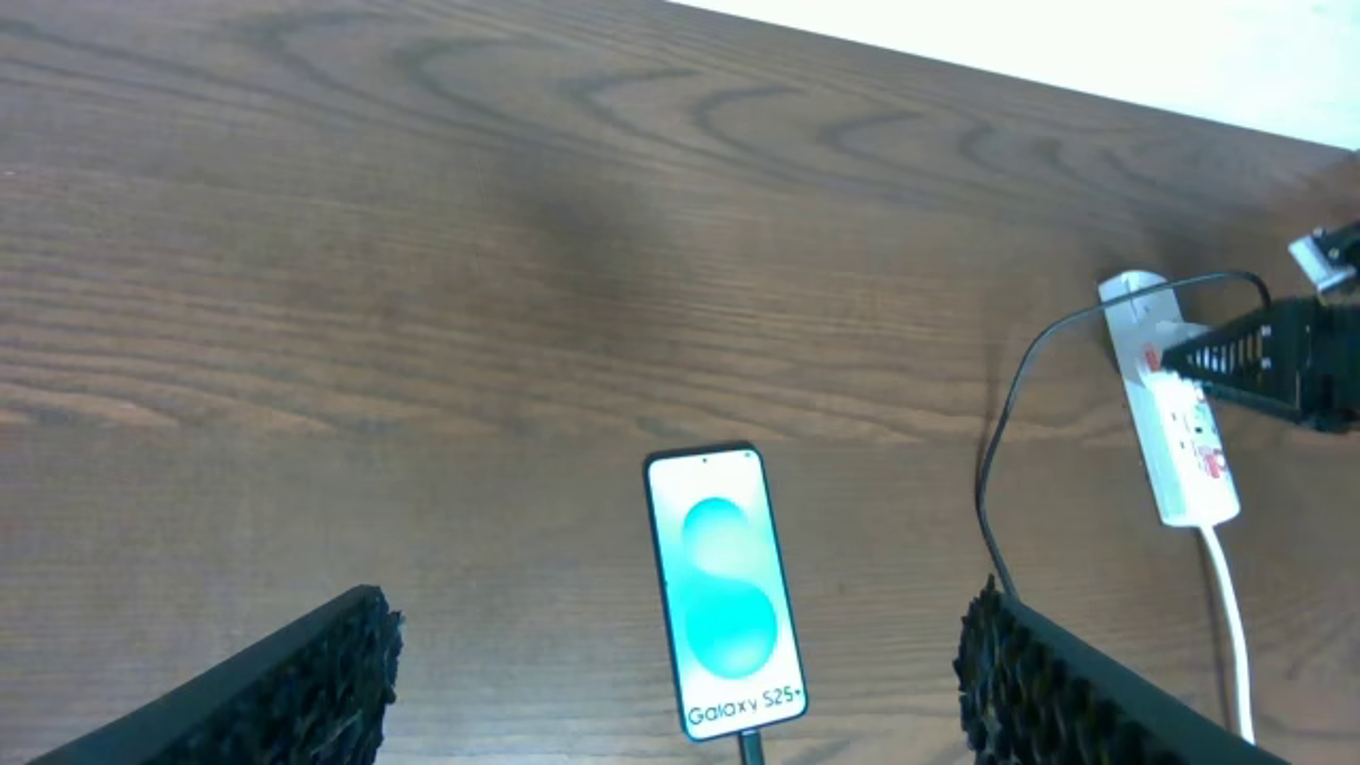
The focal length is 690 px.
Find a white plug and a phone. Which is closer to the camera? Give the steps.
White plug: at (1174, 415), depth ≈ 52.8 cm
Phone: at (719, 566), depth ≈ 40.3 cm
Depths: 40.3 < 52.8
Answer: phone
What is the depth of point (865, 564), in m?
0.440
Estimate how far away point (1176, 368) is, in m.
0.478
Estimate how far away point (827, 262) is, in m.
0.505
